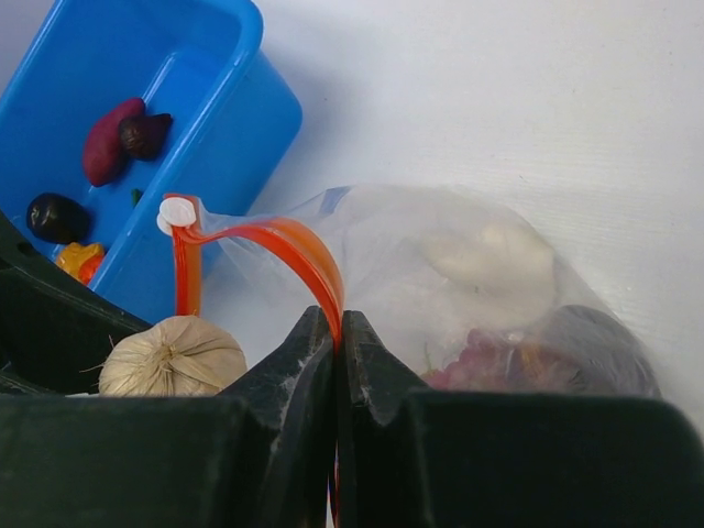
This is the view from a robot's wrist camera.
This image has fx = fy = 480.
Input: distance from camera to the spot at 204,349 (millimeters)? Reply in plain English.
Output: The camera is separated from the spot at 204,349 by 164 mm.
Input: How far is the spot at 572,26 to the spot at 199,173 (millimeters)? Reply in plain English.
Output: Taking depth into account, the spot at 572,26 and the spot at 199,173 are 313 mm apart.
Input: Which is the far one, the spot at 572,26 or the spot at 220,350? Reply in plain English.
Output: In terms of distance to the camera, between the spot at 572,26 and the spot at 220,350 the larger belongs to the spot at 572,26.
Input: Which is the far one, the spot at 690,120 or the spot at 199,173? Reply in plain English.
Output: Between the spot at 690,120 and the spot at 199,173, the one lying at greater depth is the spot at 199,173.
